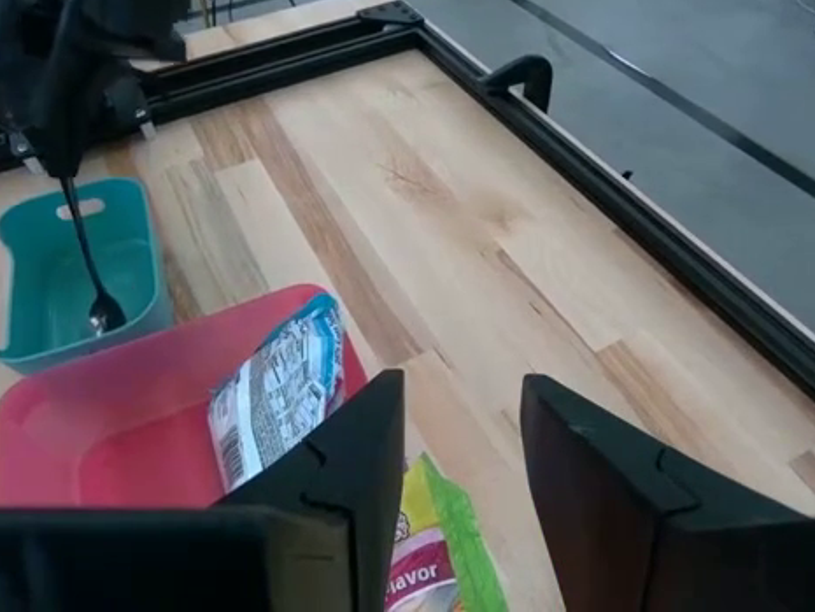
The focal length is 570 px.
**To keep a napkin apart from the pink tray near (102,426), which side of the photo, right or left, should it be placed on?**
Right.

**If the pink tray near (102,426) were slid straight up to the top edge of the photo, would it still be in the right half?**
No.

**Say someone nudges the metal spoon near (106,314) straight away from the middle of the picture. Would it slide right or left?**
Left.

